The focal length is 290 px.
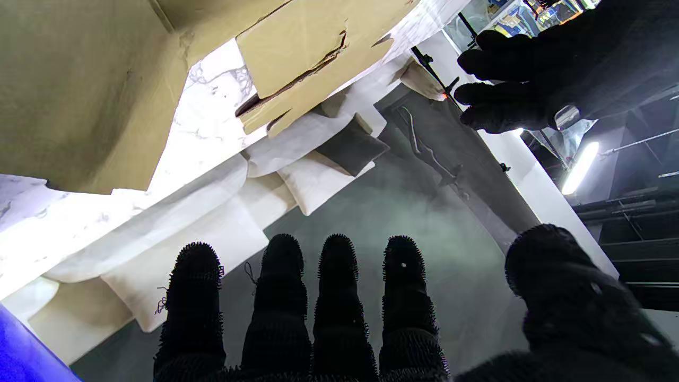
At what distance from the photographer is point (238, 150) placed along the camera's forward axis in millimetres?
478

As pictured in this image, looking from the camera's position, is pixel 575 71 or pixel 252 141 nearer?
pixel 575 71

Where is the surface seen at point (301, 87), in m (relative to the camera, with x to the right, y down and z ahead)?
(-0.045, -0.153, 0.416)

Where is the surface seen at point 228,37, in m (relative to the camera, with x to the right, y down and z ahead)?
(-0.077, -0.117, 0.214)

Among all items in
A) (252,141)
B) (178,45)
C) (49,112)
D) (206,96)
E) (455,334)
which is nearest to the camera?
(49,112)

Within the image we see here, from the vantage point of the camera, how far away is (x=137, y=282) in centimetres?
58.4

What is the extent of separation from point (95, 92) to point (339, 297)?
0.440 feet

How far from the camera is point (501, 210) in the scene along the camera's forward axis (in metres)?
1.152

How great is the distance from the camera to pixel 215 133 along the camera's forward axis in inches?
13.88

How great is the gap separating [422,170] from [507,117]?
0.855m

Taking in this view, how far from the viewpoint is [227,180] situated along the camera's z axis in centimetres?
69.6

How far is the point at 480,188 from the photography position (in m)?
1.153

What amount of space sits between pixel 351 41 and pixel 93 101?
35.1 cm

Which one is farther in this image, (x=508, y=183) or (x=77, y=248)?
(x=508, y=183)

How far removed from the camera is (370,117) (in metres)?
1.046

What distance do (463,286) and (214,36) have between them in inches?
37.23

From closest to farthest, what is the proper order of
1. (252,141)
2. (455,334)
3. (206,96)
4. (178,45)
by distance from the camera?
(178,45) → (206,96) → (252,141) → (455,334)

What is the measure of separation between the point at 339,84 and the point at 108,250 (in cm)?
54.8

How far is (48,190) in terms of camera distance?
0.719 ft

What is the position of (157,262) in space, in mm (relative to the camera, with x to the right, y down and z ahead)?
(-370, 142, 611)

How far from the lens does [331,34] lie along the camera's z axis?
0.295 m

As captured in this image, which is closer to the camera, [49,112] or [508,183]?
[49,112]

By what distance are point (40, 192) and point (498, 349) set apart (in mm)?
1054
